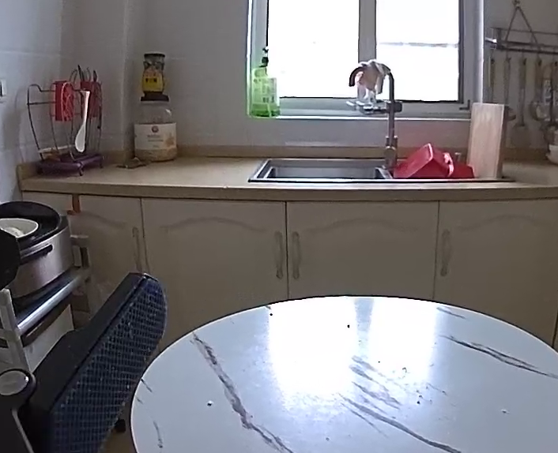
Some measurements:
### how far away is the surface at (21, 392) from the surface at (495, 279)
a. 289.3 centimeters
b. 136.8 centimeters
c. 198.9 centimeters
b

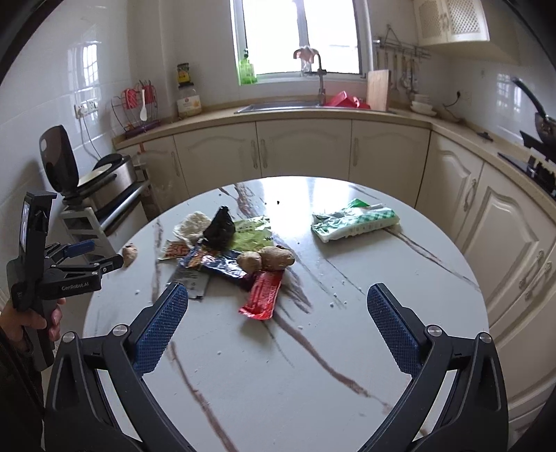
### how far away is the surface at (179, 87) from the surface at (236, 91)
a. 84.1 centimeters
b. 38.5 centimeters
b

